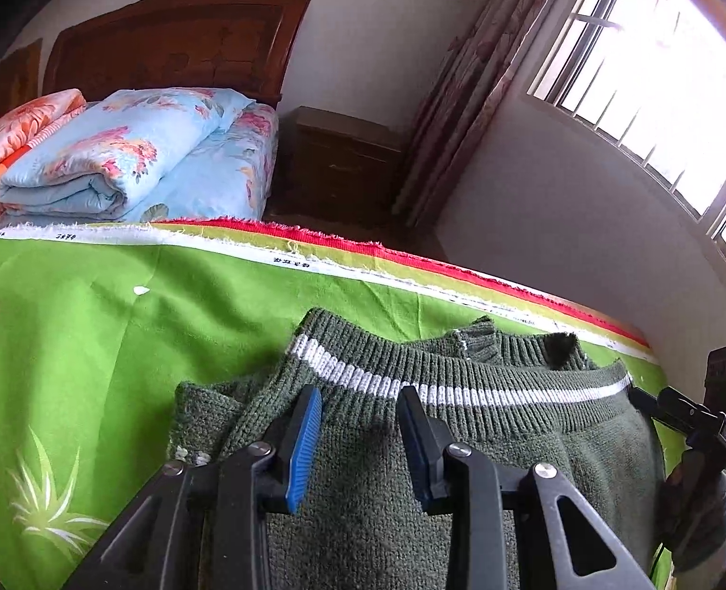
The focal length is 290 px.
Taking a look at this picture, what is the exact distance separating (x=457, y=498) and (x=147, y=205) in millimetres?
646

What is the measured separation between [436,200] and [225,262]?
46.40 inches

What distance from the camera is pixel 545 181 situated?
29.03 inches

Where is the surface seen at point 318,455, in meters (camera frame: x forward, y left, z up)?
(0.098, 0.017, -0.061)

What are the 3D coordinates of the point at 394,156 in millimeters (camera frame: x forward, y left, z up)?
(1143, -135, 593)

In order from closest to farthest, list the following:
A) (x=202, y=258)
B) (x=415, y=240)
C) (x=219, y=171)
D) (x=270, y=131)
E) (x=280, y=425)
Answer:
(x=280, y=425) < (x=202, y=258) < (x=219, y=171) < (x=270, y=131) < (x=415, y=240)

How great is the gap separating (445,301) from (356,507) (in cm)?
15.0

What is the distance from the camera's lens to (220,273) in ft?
0.512

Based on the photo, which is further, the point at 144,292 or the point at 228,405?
the point at 144,292

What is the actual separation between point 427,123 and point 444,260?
61.8cm

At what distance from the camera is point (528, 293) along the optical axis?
0.873 feet

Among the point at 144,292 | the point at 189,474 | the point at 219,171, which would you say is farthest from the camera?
the point at 219,171

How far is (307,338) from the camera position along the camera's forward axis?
0.407ft

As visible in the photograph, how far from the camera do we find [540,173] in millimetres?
755

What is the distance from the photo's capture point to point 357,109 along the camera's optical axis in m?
1.232

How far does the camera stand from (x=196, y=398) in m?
0.087

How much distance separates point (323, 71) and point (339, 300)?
138.1cm

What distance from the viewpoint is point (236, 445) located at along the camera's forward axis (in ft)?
0.262

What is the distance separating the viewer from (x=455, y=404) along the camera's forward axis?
5.03 inches

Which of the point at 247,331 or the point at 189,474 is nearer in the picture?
the point at 189,474

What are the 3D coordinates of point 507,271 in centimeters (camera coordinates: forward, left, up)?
(89.8, -48.4, 8.3)

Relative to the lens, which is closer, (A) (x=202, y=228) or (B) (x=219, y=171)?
(A) (x=202, y=228)
